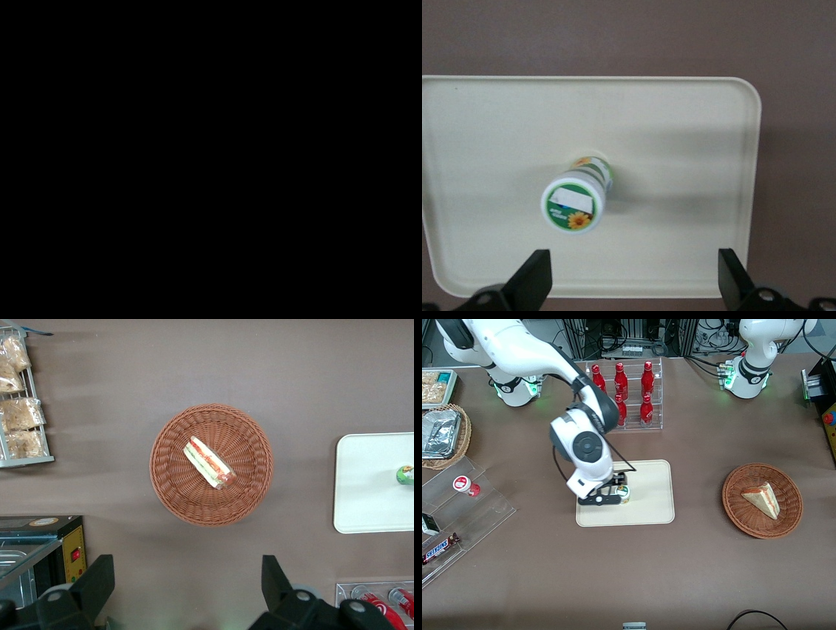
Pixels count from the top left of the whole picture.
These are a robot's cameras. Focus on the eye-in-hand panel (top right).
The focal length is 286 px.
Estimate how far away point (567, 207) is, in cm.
24.6
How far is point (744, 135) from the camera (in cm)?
32.0
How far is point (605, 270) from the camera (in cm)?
35.9
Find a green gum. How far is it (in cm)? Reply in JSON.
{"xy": [575, 203], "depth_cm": 24.6}
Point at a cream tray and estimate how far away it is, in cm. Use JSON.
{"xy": [673, 116], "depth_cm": 31.5}
